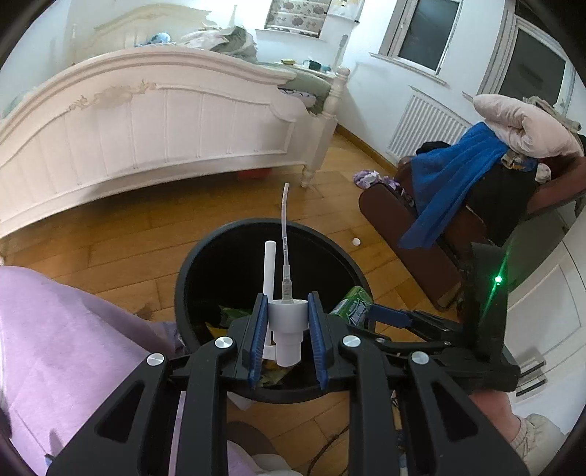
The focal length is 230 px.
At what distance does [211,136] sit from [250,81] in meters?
0.26

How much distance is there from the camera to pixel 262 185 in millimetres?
1179

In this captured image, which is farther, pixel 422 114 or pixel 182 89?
pixel 422 114

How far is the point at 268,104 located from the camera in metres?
0.78

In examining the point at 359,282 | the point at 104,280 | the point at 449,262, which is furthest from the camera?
the point at 449,262

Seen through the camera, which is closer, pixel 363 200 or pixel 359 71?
pixel 363 200

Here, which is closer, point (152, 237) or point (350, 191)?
point (152, 237)

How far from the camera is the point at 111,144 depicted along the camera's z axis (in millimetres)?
560

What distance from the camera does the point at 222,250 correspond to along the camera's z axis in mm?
336

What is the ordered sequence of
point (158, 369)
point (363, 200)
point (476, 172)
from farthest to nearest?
point (363, 200) → point (476, 172) → point (158, 369)

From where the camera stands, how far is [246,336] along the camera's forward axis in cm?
8.1

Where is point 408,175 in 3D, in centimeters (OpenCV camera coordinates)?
(53.2, -30.5, 86.6)

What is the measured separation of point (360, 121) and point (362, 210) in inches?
46.54

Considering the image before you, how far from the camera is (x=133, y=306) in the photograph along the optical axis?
0.61 metres

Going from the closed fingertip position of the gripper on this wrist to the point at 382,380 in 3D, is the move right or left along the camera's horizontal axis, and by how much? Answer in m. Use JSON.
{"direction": "right", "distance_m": 0.027}

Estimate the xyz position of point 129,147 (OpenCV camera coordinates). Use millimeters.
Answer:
(-576, -354, 614)

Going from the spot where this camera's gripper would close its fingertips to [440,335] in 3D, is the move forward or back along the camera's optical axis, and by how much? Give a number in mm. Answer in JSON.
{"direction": "forward", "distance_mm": 24}

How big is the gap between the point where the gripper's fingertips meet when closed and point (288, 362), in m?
0.04

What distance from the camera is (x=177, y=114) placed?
0.63 meters

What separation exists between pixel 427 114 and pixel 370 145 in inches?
26.80

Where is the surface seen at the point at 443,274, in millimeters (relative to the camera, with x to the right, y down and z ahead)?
(679, 129, 815)

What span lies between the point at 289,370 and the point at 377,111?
2.03m

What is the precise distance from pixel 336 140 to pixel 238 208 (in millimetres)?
1423

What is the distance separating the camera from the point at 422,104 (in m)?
1.20

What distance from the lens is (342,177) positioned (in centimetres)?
147.9

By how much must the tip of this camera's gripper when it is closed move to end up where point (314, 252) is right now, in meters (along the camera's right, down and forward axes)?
(0.046, -0.020, 0.258)

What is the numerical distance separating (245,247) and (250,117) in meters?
0.67
